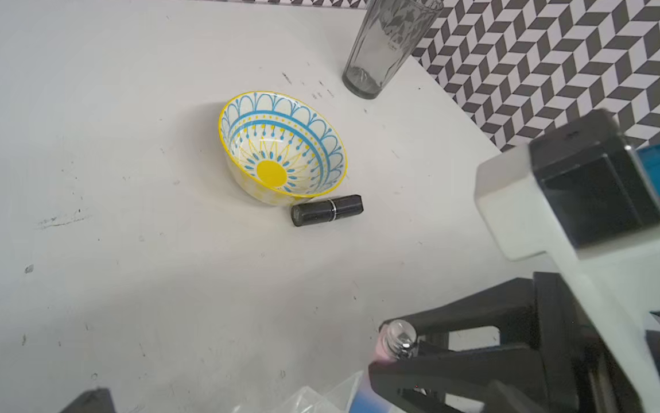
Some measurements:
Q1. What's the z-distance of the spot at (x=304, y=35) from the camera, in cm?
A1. 58.6 centimeters

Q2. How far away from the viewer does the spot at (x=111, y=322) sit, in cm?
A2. 24.8 centimeters

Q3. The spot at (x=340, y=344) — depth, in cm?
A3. 32.2 centimeters

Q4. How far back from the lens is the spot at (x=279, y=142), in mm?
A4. 389 millimeters

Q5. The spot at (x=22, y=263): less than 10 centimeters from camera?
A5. nope

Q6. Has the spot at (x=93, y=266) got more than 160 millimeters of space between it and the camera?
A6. yep

